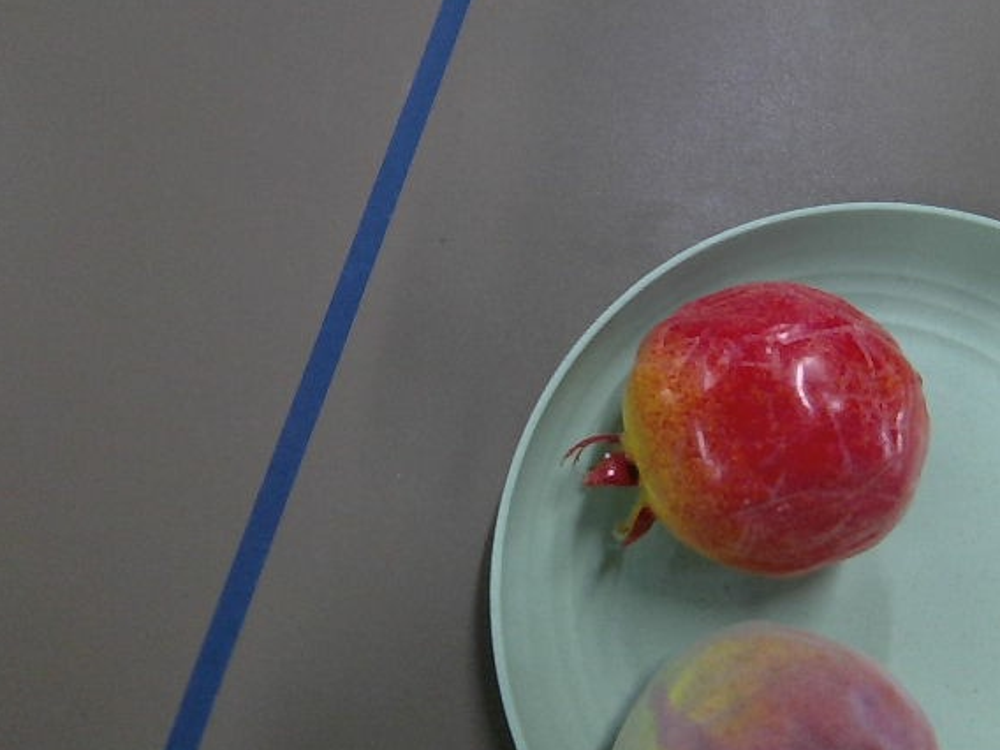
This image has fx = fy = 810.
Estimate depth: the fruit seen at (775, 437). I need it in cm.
In camera coordinates, the fruit seen at (775, 437) has a depth of 19.1 centimetres.
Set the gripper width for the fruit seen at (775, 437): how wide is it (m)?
A grasp on the fruit seen at (775, 437) requires a jaw opening of about 0.076 metres.
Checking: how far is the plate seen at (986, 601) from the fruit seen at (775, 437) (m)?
Going straight from the plate seen at (986, 601) to the fruit seen at (775, 437) covers 0.109 metres.
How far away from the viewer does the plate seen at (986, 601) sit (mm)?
The depth of the plate seen at (986, 601) is 243 millimetres.
